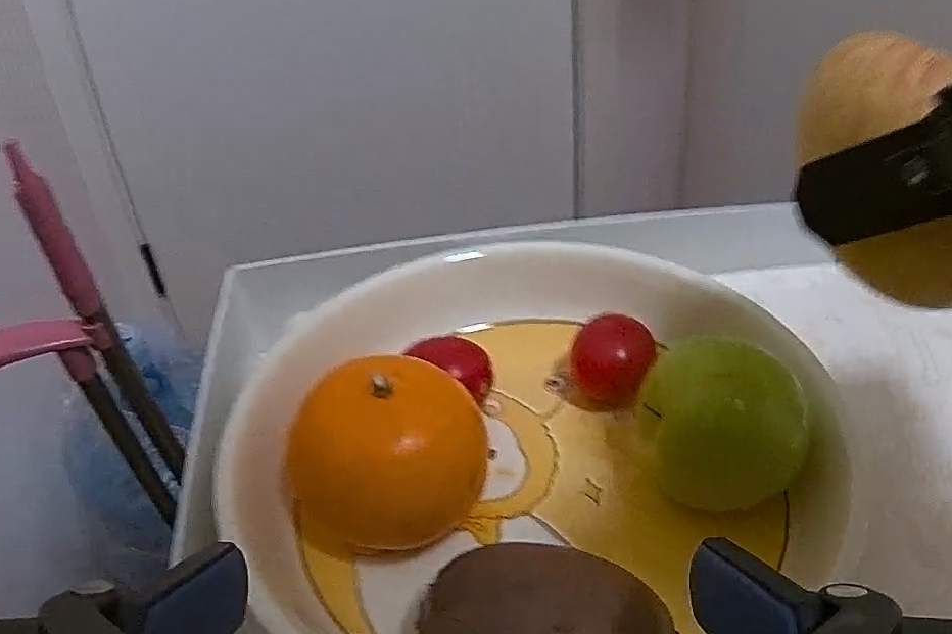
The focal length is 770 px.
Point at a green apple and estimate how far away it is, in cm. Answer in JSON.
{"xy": [730, 424], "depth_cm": 20.3}
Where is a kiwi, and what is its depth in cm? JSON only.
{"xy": [549, 633], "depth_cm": 17.1}
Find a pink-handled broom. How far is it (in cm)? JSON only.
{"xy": [55, 237], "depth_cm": 36.6}
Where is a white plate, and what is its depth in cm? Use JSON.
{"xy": [817, 376], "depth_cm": 23.7}
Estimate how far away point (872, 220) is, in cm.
12.3
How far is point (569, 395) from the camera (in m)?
0.276
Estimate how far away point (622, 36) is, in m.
1.088
